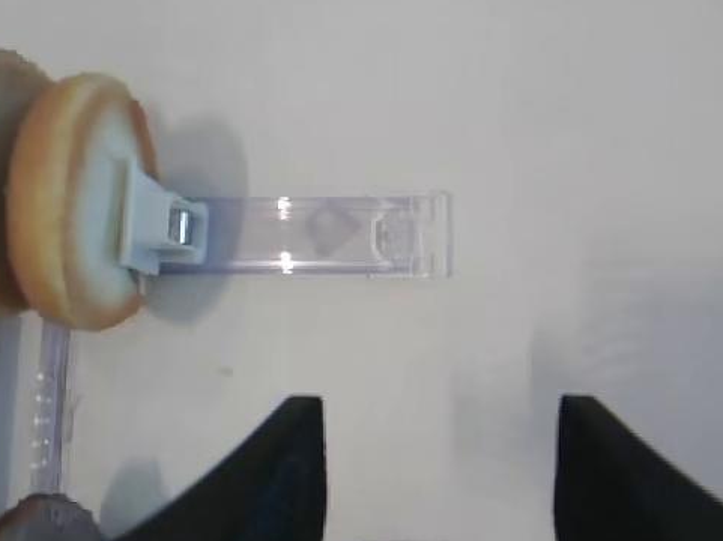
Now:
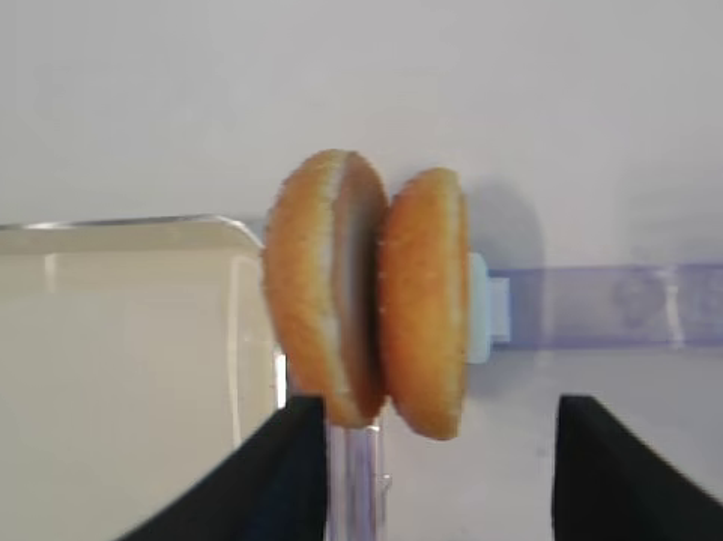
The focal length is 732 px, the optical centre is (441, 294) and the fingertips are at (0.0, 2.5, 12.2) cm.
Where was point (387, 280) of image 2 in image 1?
[11, 162]
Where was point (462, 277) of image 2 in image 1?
[69, 156]
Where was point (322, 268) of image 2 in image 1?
out of view
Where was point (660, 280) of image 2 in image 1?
[351, 212]
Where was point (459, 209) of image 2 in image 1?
[88, 99]
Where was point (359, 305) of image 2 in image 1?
out of view
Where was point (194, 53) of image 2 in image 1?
out of view
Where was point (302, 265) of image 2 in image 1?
out of view
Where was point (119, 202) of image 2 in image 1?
out of view
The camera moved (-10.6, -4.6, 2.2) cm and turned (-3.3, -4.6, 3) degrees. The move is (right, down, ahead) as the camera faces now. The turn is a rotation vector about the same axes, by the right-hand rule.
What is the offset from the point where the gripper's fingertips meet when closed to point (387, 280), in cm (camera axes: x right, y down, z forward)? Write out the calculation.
In image 1: (11, 162)
Lens distortion: small
Corrected for the turn = (11, 162) rotated by (3.3, 4.6, -3) degrees = (75, 145)
Parallax in x = 75 − 387 = -312 px
Pixels from centre = 75 − 441 = -366 px
Depth = (focal length × move right − pixels from centre × move ahead) / parallax = (732 × (-10.6) − (-366) × 2.2) / (-312) = (-7759.2 − (-805.2)) / (-312) = -6954 / (-312) = 22.3 cm
Right of the camera = (x − centre x) × depth / focal length = (387 − 441) × 22.3 / 732 = -1.6 cm
Down from the camera = (y − centre y) × depth / focal length = (280 − 294) × 22.3 / 732 = -0.4 cm
From the fingertips = (right, down, depth) − fingertips = (-1.6, -0.4, 22.3) − (0.0, 2.5, 12.2) = (-1.6, -2.9, 10.1) cm
Between the fingers? no
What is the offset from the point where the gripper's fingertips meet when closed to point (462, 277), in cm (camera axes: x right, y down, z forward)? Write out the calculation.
In image 1: (69, 156)
Lens distortion: small
Corrected for the turn = (69, 156) rotated by (3.3, 4.6, -3) degrees = (129, 136)
Parallax in x = 129 − 462 = -333 px
Pixels from centre = 129 − 441 = -312 px
Depth = (focal length × move right − pixels from centre × move ahead) / parallax = (732 × (-10.6) − (-312) × 2.2) / (-333) = (-7759.2 − (-686.4)) / (-333) = -7072.8 / (-333) = 21.2 cm
Right of the camera = (x − centre x) × depth / focal length = (462 − 441) × 21.2 / 732 = 0.6 cm
Down from the camera = (y − centre y) × depth / focal length = (277 − 294) × 21.2 / 732 = -0.5 cm
From the fingertips = (right, down, depth) − fingertips = (0.6, -0.5, 21.2) − (0.0, 2.5, 12.2) = (0.6, -3.0, 9.0) cm
Between the fingers? no
